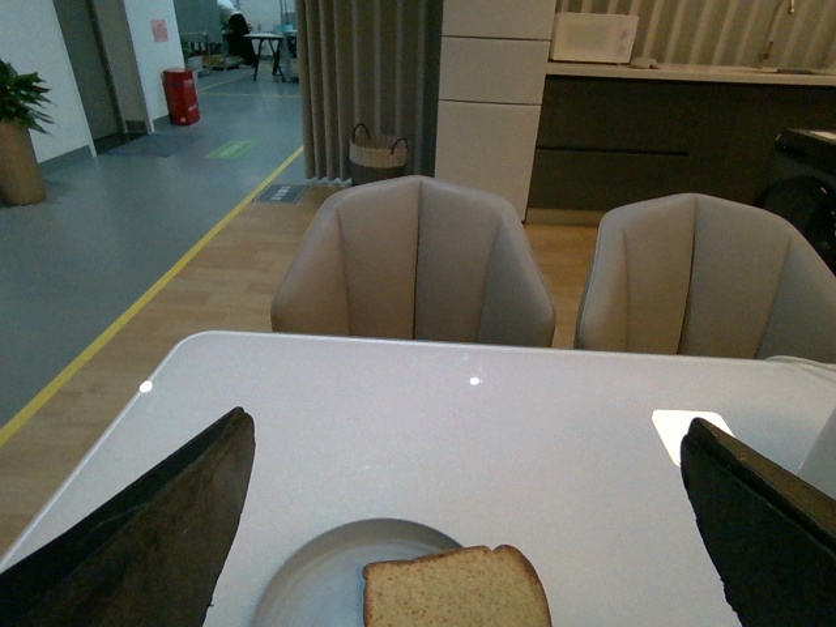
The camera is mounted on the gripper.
1. teleop check: sideways distance from claw to the plate at pixel x=307, y=575? Tell me briefly.
Probably 10.0 cm left.
2. Does the TCP fall short of the plate at pixel x=307, y=575 after 10 cm along its heading?
Yes
